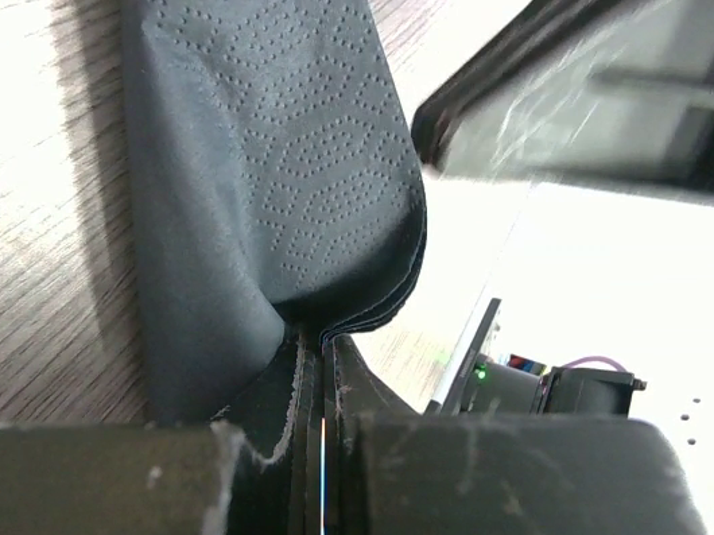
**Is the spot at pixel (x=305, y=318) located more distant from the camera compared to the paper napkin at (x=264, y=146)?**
yes

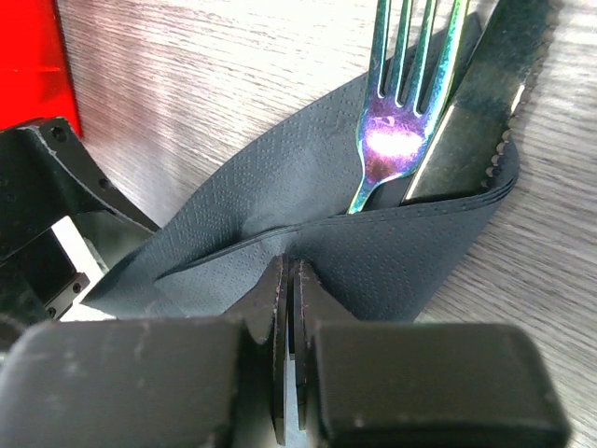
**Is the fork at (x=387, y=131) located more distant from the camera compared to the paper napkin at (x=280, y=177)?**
no

